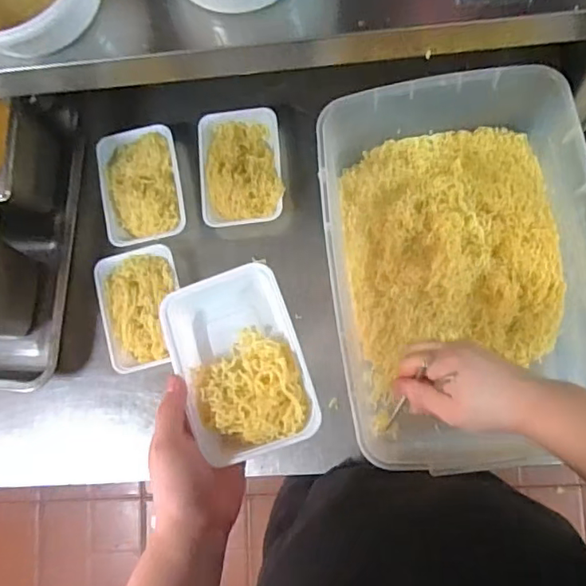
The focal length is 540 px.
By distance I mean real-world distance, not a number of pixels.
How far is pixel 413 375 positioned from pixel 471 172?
315mm

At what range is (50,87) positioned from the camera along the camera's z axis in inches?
30.77

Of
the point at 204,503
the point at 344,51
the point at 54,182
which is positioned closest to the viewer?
the point at 204,503

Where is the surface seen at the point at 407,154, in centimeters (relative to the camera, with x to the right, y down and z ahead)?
(15.4, -18.4, 72.2)

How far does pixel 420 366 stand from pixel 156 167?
49.9 cm

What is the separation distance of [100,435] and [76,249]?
0.28 metres

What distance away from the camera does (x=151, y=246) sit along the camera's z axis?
78.6 centimetres

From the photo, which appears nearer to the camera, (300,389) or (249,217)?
(300,389)

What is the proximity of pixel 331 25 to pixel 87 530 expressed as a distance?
148.8 centimetres

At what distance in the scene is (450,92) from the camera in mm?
640

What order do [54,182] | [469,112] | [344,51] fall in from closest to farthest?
[469,112] < [344,51] < [54,182]

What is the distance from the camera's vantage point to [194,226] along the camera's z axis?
81.5 cm

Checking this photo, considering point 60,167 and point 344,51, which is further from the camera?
point 60,167

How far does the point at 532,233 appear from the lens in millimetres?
654

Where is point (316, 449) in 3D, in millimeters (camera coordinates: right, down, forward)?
(34, 216, 722)

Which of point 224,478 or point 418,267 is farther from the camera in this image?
point 418,267

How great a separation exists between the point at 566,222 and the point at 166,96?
59.1cm

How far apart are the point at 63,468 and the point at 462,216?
2.179 feet

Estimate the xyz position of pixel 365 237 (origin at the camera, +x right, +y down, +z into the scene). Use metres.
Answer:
(0.098, -0.072, 0.713)

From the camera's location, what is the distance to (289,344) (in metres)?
0.48

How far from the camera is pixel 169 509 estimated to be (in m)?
0.44

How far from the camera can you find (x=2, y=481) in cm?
80.6

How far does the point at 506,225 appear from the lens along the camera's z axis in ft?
2.18
